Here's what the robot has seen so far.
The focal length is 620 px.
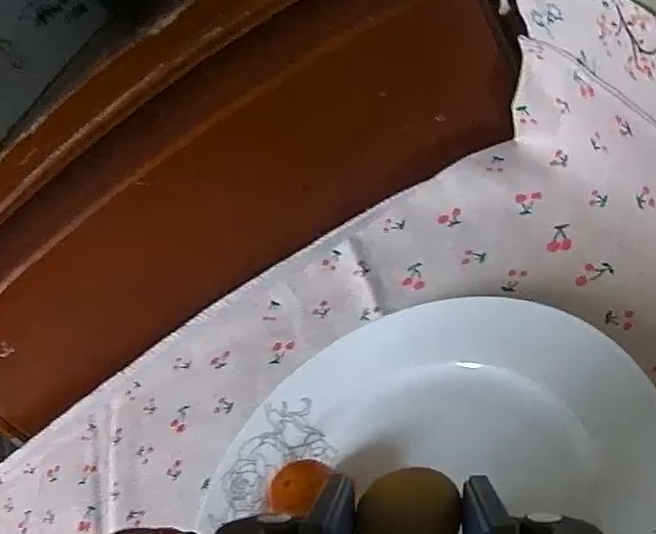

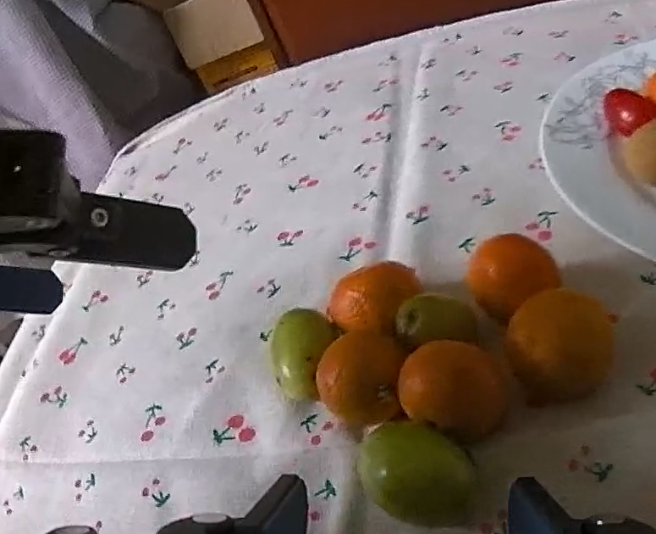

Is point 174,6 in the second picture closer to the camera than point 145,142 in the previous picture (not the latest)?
nope
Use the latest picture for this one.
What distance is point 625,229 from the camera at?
roughly 208 mm
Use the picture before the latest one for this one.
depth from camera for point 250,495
roughly 269 mm
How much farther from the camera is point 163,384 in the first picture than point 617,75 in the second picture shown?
88 mm
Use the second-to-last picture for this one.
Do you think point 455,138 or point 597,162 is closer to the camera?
point 597,162
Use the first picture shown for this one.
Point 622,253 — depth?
roughly 261 mm
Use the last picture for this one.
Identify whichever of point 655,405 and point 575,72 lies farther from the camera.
point 575,72
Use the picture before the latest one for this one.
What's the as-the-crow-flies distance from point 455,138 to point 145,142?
roughly 176 mm
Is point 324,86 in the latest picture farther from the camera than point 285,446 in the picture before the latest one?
yep
